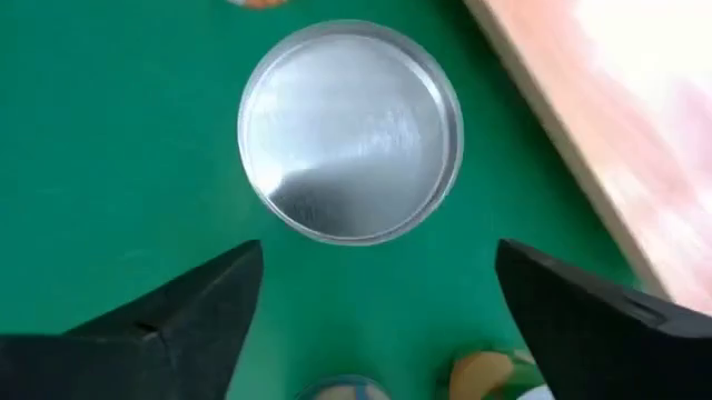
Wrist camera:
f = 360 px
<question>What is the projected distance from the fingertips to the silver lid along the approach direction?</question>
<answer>1.6 cm along the approach axis.</answer>
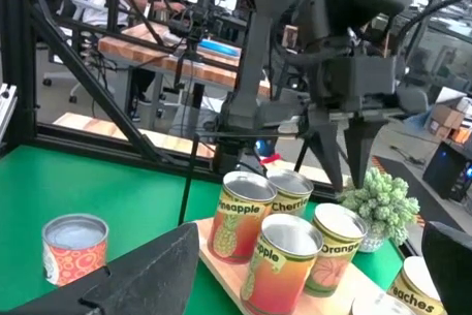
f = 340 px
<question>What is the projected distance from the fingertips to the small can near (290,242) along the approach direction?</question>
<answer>20.4 cm along the approach axis.</answer>
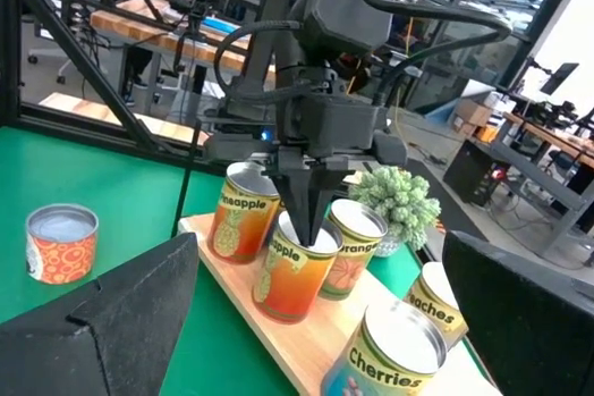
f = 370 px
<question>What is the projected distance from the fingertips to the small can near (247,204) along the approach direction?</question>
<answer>26.4 cm along the approach axis.</answer>
